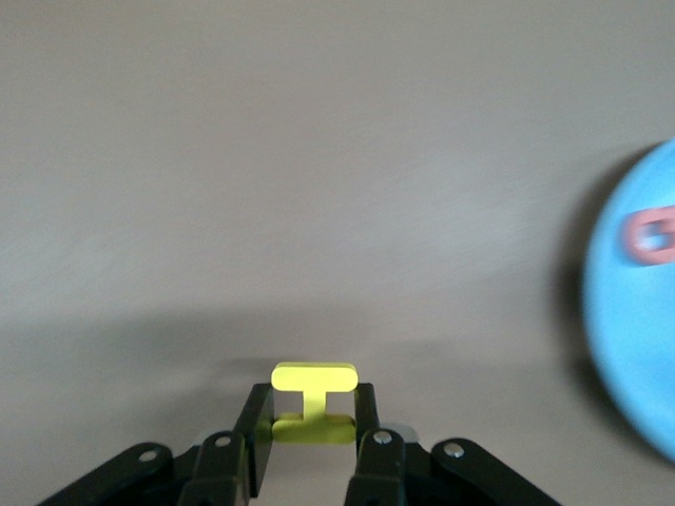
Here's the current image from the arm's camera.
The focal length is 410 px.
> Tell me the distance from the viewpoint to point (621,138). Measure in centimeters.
approx. 24.2 cm
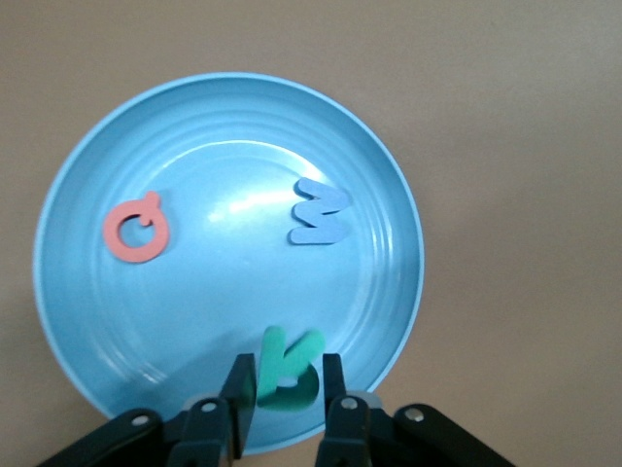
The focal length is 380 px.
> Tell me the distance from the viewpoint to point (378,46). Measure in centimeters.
approx. 23.6 cm
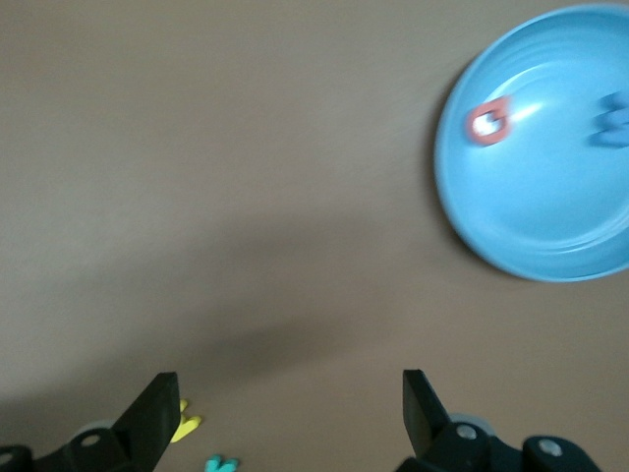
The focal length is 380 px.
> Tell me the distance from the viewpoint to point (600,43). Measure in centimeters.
approx. 27.8 cm
